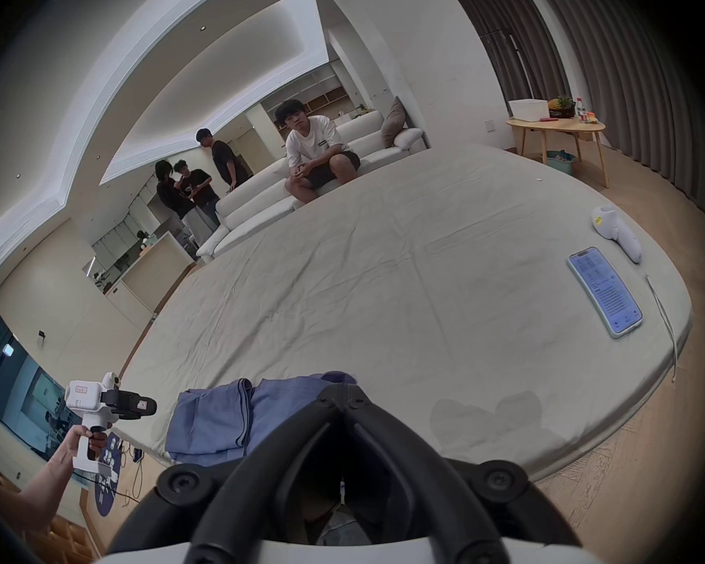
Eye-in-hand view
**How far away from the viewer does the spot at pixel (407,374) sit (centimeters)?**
27.5 centimeters

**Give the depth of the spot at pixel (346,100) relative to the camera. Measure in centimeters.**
446.6 centimeters

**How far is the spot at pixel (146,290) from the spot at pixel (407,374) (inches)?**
181.5 inches

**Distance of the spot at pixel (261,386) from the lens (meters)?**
0.336 meters

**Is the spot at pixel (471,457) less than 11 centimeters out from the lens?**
nope

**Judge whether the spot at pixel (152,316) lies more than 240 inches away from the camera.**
nope

